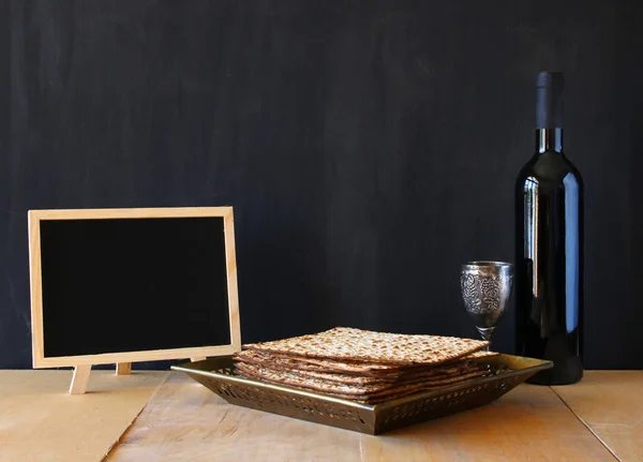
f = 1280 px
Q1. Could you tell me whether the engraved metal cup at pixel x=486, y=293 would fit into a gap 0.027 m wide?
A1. no

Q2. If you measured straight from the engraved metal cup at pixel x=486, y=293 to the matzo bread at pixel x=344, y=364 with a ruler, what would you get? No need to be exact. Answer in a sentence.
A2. distance from the engraved metal cup at pixel x=486, y=293 to the matzo bread at pixel x=344, y=364 is roughly 0.2 m

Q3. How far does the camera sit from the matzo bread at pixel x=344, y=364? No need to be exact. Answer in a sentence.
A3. In camera coordinates, the matzo bread at pixel x=344, y=364 has a depth of 1.2 m.

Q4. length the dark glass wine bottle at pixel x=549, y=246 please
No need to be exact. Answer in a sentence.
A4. The longest measurement of the dark glass wine bottle at pixel x=549, y=246 is around 0.3 m.

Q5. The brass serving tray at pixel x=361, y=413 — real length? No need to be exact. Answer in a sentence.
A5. A ruler laid along the brass serving tray at pixel x=361, y=413 would read about 0.4 m.

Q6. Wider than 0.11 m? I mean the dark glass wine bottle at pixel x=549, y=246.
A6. no

